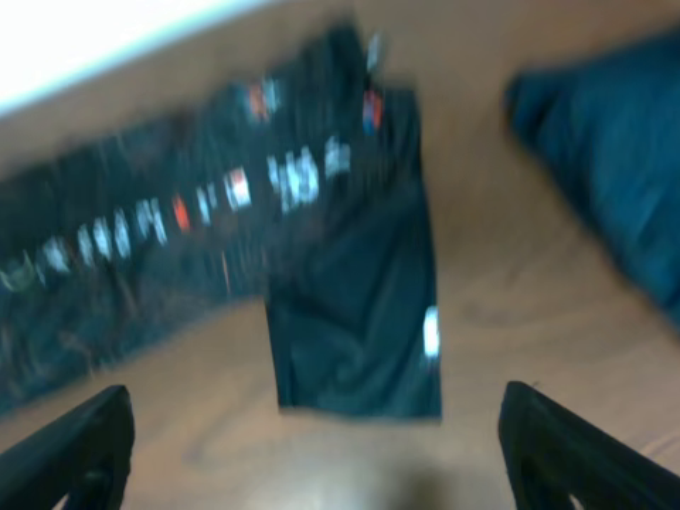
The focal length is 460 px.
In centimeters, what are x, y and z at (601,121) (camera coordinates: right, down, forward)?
(22.3, -11.5, 40.4)

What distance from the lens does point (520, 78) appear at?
50.1 cm

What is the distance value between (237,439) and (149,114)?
448mm

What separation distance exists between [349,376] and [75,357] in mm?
310

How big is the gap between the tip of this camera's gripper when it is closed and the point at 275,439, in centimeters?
38.1

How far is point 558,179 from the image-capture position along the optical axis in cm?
44.9

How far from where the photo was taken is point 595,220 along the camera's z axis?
0.411 meters

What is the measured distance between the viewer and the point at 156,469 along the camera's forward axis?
44.6 cm

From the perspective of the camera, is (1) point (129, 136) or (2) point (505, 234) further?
(1) point (129, 136)

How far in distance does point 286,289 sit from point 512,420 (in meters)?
0.416

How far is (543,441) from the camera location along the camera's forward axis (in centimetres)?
7.9

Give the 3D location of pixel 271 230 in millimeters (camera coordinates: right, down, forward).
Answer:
(-80, -29, 528)

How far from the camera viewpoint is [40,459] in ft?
0.203

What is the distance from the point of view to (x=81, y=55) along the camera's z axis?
0.641 m

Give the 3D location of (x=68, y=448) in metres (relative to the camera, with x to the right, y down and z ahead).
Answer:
(-0.042, 0.030, 0.069)

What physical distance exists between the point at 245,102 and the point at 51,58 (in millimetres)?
297

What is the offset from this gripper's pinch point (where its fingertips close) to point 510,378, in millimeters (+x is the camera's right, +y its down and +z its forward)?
(164, 81, 342)

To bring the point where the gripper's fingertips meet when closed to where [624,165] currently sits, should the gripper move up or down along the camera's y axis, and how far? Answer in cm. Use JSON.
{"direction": "up", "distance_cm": 11.0}

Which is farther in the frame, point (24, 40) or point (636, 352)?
point (24, 40)

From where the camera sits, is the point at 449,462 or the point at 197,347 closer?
the point at 449,462

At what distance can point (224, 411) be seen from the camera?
459mm

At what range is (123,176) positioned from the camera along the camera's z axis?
58.6cm

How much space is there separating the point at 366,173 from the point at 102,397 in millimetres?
479

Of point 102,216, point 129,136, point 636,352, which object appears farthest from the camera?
point 129,136

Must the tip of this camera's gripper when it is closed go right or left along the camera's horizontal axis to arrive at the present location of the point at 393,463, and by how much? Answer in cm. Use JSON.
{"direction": "right", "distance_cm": 5.4}

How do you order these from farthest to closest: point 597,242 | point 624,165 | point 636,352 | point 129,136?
1. point 129,136
2. point 597,242
3. point 636,352
4. point 624,165

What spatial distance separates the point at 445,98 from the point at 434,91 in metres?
0.018
